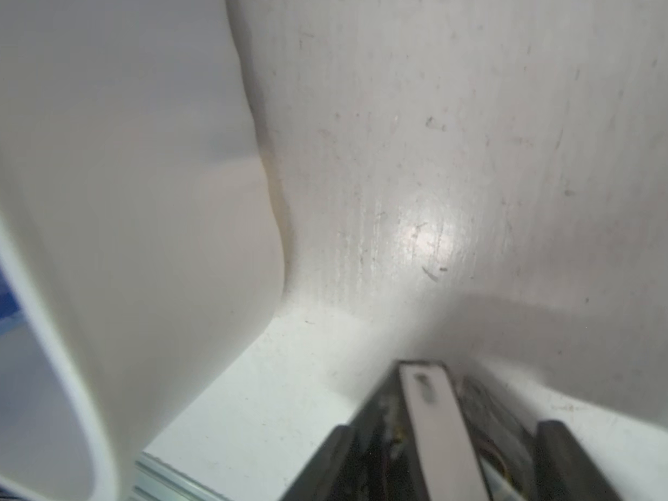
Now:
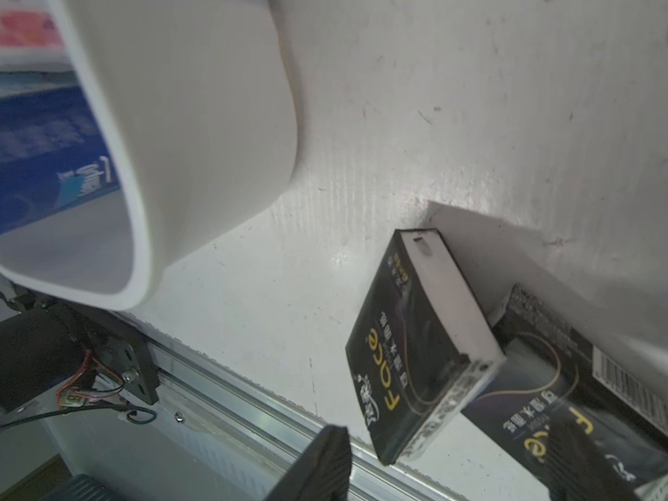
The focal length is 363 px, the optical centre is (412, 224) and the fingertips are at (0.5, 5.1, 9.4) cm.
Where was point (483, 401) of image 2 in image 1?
out of view
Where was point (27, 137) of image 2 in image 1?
out of view
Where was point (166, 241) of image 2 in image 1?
[128, 439]
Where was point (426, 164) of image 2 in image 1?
[428, 314]
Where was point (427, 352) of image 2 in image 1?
out of view
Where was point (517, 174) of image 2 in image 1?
[528, 341]
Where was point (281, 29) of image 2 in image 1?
[271, 169]
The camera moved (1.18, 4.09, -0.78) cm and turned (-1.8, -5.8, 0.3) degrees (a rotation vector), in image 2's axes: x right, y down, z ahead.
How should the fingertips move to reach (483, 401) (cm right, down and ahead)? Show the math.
Match in image 1: out of view, so can't triangulate
Depth by eye ≈ 11.6 cm
Right of the camera ≈ 2.3 cm
Down from the camera ≈ 5.3 cm
From the fingertips = (right, down, depth) - fingertips = (2.3, 5.3, 11.6) - (0.5, 5.1, 9.4) = (1.8, 0.2, 2.2) cm
Between the fingers? no
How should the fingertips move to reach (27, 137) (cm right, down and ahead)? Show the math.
Match in image 1: out of view, so can't triangulate
Depth by eye ≈ 12.8 cm
Right of the camera ≈ -13.7 cm
Down from the camera ≈ -2.9 cm
From the fingertips = (right, down, depth) - fingertips = (-13.7, -2.9, 12.8) - (0.5, 5.1, 9.4) = (-14.2, -8.0, 3.4) cm
Between the fingers? no
